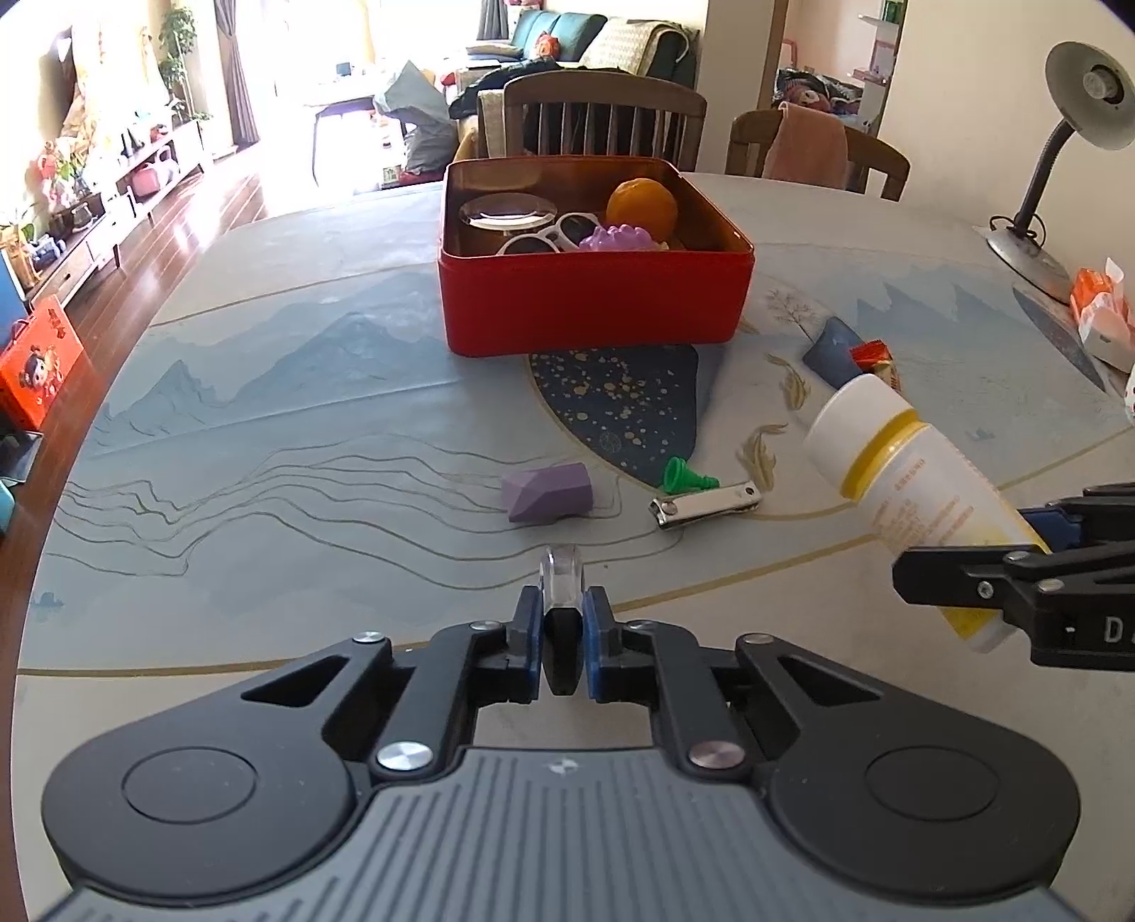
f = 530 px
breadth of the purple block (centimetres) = 2
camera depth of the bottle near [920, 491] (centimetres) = 15
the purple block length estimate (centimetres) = 4
